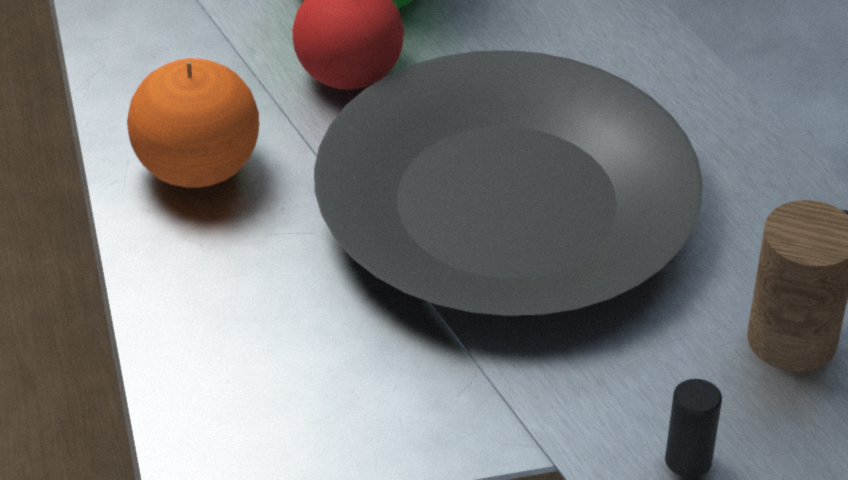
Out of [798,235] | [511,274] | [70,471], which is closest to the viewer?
[798,235]

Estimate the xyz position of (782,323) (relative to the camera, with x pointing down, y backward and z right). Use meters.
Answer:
(0.043, -1.177, 0.185)

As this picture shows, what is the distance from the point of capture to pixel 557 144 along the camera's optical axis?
4.319 ft

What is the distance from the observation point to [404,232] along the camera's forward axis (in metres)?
1.262

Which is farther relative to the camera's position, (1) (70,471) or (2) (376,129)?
(1) (70,471)

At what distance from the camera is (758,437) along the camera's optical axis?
116.5cm

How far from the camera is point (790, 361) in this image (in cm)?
119.3

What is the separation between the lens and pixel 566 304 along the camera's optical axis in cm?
120.0

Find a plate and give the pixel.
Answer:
(508, 182)

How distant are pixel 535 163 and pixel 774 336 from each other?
0.192 meters

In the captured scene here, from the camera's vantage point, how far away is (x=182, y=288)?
1.239m

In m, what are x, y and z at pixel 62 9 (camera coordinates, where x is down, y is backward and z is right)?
(-0.142, -1.409, -0.223)

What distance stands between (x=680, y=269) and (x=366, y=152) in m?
0.191

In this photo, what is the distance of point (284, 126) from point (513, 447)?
0.902ft

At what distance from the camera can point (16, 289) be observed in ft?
7.939

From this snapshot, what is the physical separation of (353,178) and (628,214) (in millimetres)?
155

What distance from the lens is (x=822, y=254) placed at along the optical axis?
1.149 meters

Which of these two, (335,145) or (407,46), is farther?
(407,46)
